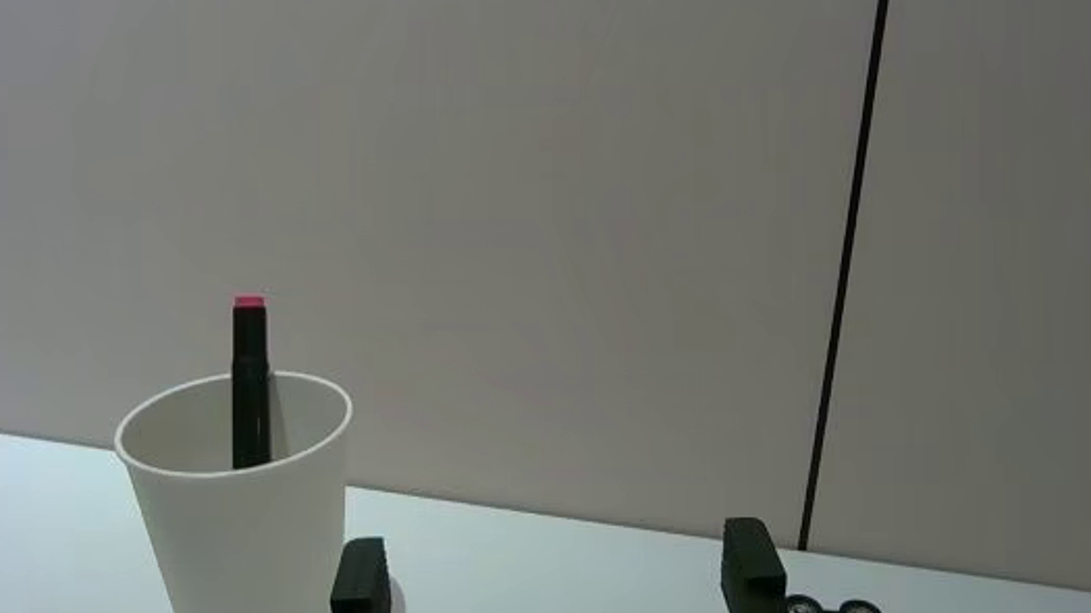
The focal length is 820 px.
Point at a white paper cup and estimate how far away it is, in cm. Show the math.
Position in the image: (246, 541)
Opposite edges: (157, 559), (343, 493)
Span in pixels = √((343 - 157)² + (559 - 493)²) = 197 px
Real span ≈ 7.2 cm
Depth = focal length × real span / span in pixels = 820 × 7.2 / 197 = 30.0 cm
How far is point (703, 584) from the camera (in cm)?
41.7
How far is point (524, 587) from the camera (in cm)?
41.0
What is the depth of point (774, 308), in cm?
39.9
